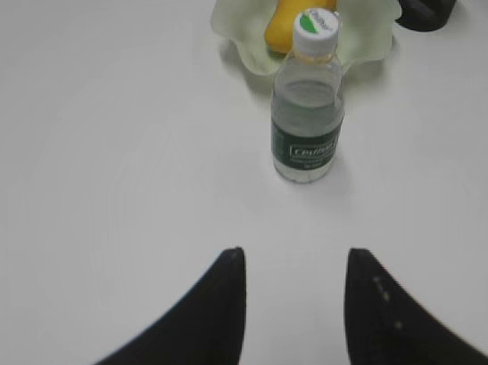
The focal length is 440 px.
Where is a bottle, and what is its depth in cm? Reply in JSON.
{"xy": [308, 112], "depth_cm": 34.1}
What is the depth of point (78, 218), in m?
0.396
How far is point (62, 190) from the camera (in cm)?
41.2
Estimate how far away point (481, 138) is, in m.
0.460
